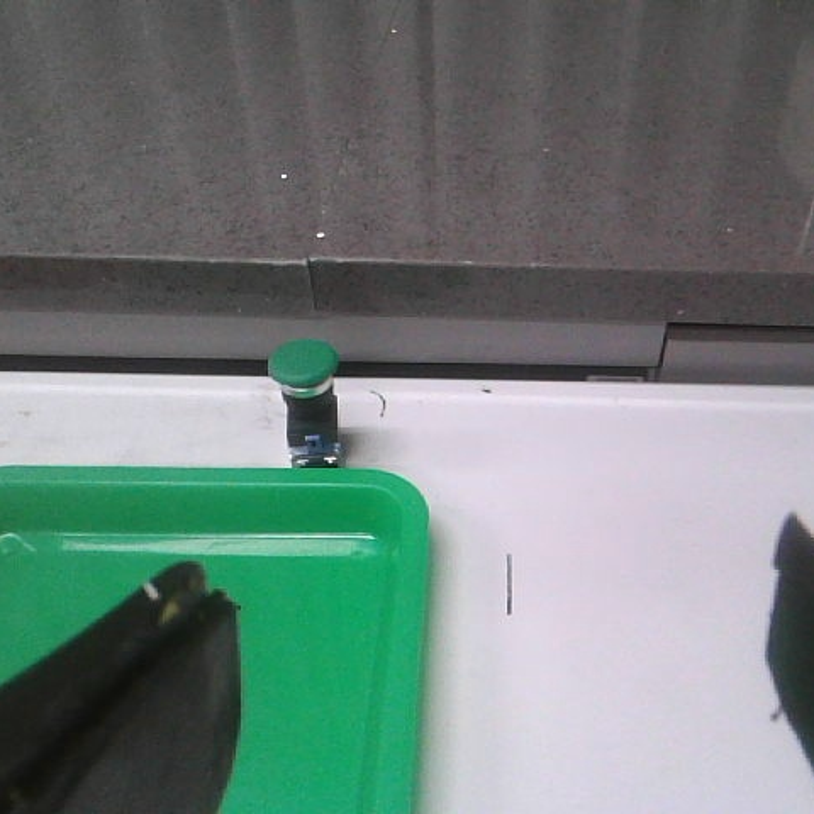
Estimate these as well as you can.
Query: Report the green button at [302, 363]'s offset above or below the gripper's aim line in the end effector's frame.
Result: Down by 7.7 cm
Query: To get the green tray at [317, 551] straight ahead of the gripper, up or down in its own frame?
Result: Down
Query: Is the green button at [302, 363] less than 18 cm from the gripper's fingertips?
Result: No
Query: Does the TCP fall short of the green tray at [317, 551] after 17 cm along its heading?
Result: Yes
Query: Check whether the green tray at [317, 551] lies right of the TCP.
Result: No
